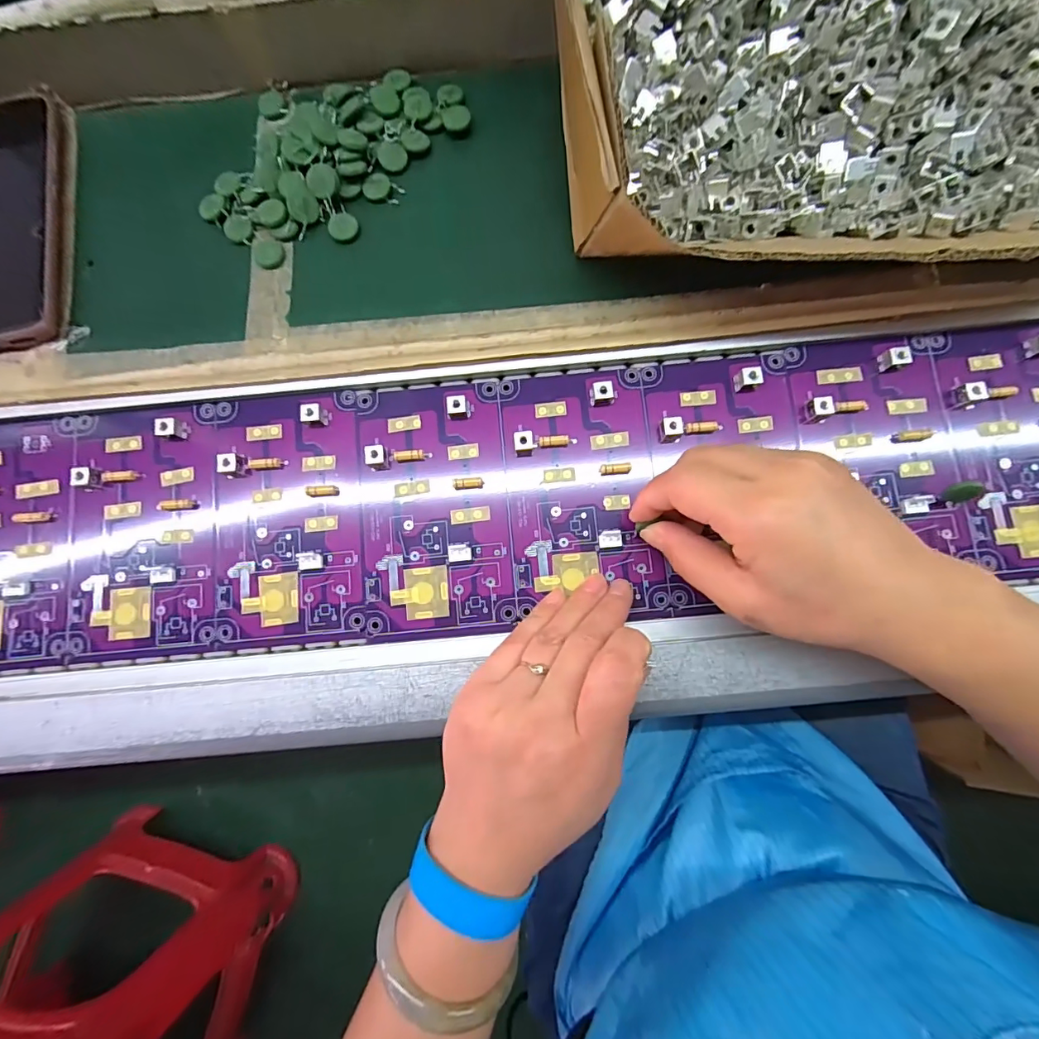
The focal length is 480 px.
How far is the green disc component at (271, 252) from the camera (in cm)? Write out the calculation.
Edges: (250, 254), (286, 254)
Physical span ≈ 2.1 cm
Span in the image = 286 - 250 = 36 px
Distance from the camera = focal length · physical span / span in the image = 480 · 2.1 / 36 = 28.0 cm
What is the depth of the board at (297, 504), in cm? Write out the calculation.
Edges: (287, 396), (290, 643)
Physical span ≈ 14.0 cm
Span in the image = √((290 - 287)² + (643 - 396)²) = 247 px
Distance from the camera = focal length · physical span / span in the image = 480 · 14.0 / 247 = 27.2 cm
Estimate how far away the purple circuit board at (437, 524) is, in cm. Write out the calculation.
Edges: (422, 386), (442, 635)
Physical span ≈ 14.2 cm
Span in the image = √((442 - 422)² + (635 - 386)²) = 250 px
Distance from the camera = focal length · physical span / span in the image = 480 · 14.2 / 250 = 27.3 cm
